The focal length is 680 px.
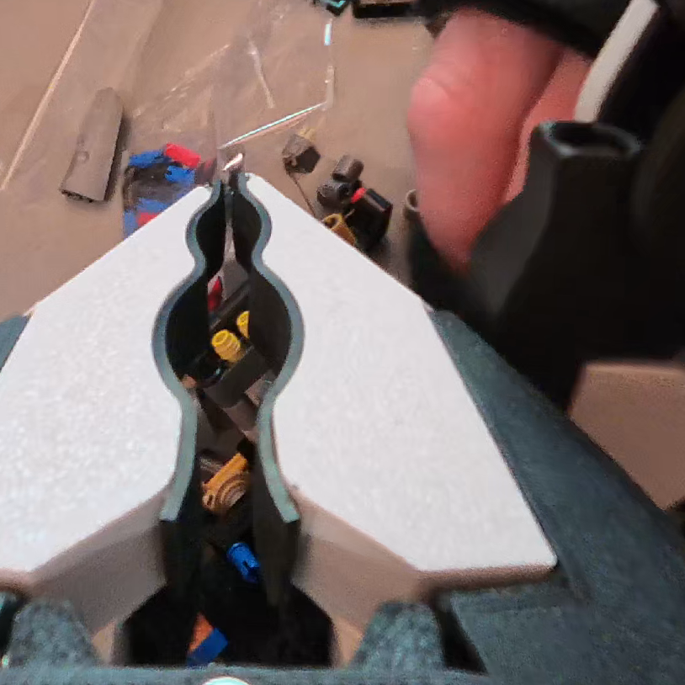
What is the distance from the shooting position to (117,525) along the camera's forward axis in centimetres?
6.7

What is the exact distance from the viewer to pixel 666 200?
80 millimetres

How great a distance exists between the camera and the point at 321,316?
96 millimetres

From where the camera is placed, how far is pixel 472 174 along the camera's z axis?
0.390 feet

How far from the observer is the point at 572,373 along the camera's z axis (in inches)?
4.03

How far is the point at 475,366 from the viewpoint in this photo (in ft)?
0.300

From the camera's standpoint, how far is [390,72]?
0.711 feet
